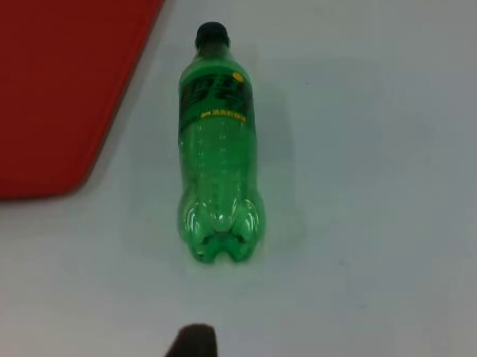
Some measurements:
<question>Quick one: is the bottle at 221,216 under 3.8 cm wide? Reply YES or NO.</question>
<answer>NO.</answer>
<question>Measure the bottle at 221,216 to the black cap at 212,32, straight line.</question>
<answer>20.9 cm.</answer>
